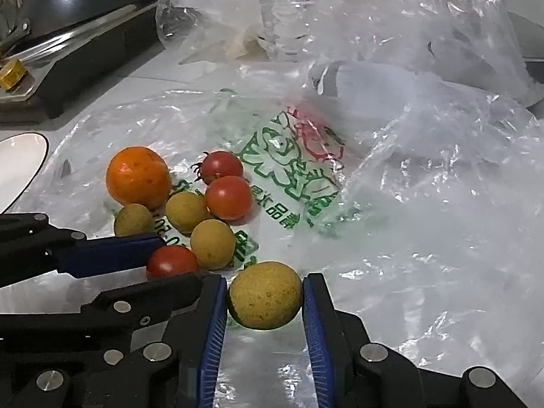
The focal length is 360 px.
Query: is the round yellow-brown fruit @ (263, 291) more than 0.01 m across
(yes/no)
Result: yes
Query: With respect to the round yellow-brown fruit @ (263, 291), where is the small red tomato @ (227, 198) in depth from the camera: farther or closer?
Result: farther
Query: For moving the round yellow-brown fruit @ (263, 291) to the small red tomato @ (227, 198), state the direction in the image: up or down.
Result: up
